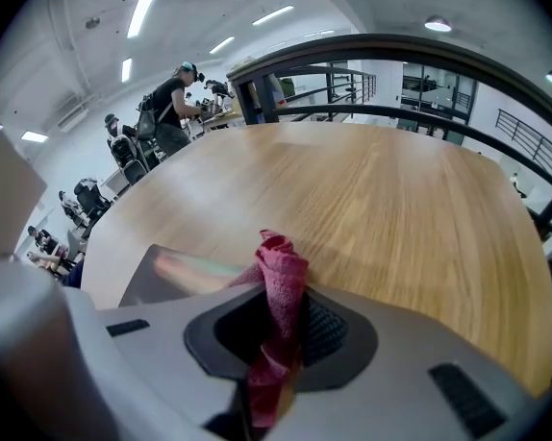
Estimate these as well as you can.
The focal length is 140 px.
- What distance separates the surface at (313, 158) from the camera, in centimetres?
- Close to 24.7 centimetres.
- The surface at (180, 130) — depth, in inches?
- Approximately 38.8 inches.
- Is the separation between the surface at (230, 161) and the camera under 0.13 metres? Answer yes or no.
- no
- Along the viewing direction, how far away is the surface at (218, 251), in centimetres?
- I'd estimate 16.5 centimetres.
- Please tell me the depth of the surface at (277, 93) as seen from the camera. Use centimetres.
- The depth is 53.7 centimetres.
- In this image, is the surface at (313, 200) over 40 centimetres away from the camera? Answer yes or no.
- no
